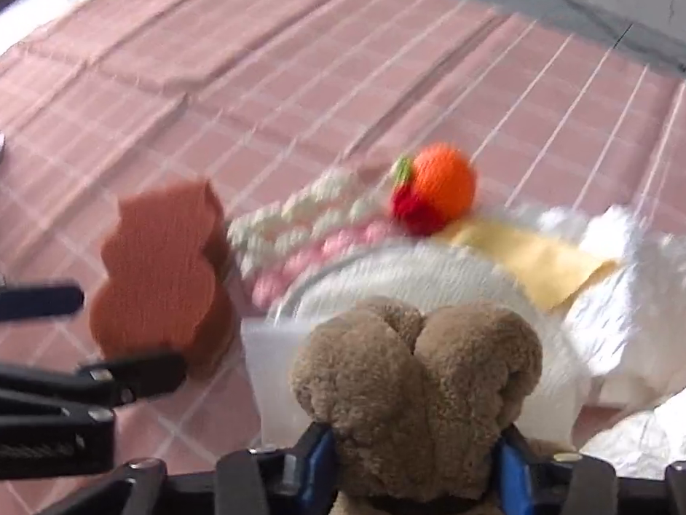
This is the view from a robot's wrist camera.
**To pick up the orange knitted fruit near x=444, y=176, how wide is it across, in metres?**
0.043 m

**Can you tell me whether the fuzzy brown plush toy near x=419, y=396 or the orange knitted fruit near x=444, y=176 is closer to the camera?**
the fuzzy brown plush toy

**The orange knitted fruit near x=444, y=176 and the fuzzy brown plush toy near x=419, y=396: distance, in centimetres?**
19.6 cm

